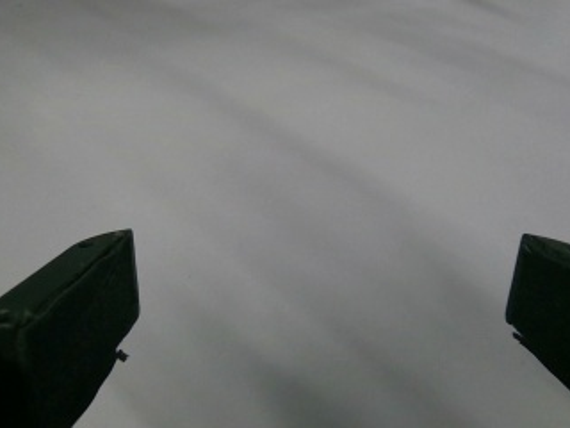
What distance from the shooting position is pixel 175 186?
17.9 cm

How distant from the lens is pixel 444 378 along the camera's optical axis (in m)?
0.131

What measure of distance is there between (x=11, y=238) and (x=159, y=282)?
0.239ft

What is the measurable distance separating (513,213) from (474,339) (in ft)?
0.199

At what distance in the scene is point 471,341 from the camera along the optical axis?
13.7 cm

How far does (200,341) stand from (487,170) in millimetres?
145

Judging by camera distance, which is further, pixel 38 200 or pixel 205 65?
pixel 205 65

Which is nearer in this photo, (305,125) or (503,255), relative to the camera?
(503,255)

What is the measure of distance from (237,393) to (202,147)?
114mm

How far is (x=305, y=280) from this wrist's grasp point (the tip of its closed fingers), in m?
0.044

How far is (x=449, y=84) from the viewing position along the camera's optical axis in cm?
20.9

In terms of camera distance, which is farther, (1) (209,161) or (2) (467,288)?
(1) (209,161)

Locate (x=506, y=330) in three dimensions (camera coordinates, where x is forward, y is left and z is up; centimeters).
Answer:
(13.9, -7.9, -4.2)

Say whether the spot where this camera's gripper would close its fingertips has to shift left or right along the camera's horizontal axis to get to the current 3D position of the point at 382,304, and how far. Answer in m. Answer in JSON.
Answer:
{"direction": "right", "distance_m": 0.028}

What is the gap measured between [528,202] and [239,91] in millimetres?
150

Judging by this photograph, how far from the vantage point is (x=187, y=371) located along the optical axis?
135 mm

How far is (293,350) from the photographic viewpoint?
13.8 centimetres

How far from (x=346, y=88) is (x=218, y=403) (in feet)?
0.540

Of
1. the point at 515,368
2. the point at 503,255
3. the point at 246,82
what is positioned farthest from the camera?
the point at 246,82

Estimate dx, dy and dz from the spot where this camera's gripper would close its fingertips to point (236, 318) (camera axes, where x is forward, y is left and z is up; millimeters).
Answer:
(32, 26, -32)

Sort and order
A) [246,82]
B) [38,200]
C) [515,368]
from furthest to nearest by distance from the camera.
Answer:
[246,82]
[38,200]
[515,368]

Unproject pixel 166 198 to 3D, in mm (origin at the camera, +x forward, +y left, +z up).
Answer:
(175, 54, 7)

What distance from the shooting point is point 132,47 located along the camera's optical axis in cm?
23.7

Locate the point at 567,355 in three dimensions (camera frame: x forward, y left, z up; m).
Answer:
(0.075, -0.055, -0.028)

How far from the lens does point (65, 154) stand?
0.192 metres

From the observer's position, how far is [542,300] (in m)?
0.080

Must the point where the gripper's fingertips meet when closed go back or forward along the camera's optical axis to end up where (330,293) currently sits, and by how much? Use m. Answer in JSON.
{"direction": "forward", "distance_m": 0.036}
